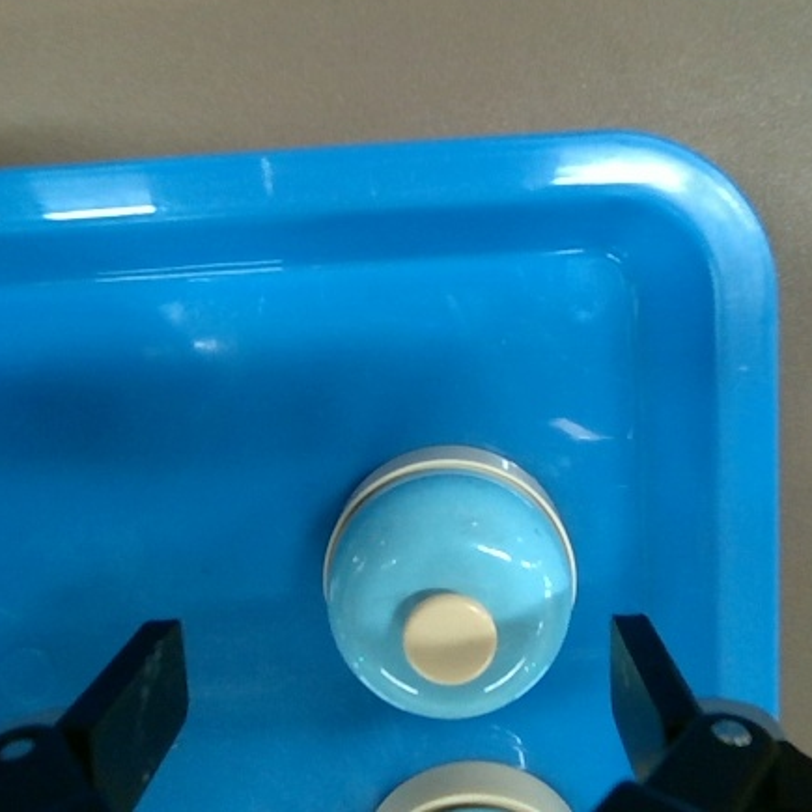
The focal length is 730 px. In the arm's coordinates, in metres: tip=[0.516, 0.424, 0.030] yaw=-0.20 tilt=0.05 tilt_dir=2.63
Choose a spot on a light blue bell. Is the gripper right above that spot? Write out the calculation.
Light blue bell: pixel (450, 609)
Where the gripper would land: (397, 629)
Error right in the image ≈ 0.013 m
Error up in the image ≈ 0.009 m
Image right, in the arm's axes = (cos(yaw), sin(yaw)) = (cos(-0.20), sin(-0.20)) = (0.980, -0.199)
Image up, in the arm's axes = (-sin(yaw), cos(yaw)) = (0.199, 0.980)
Move = error right × image right + error up × image up = 0.013 × (0.980, -0.199) + 0.009 × (0.199, 0.980) = (0.015, 0.006) m
Goal = tip + move = (0.516, 0.424) + (0.015, 0.006) = (0.531, 0.430) m
Distance to move = √(0.015² + 0.006²) = 0.016 m
Lined up (within 0.02 m)? 0.016 < 0.02, so yes
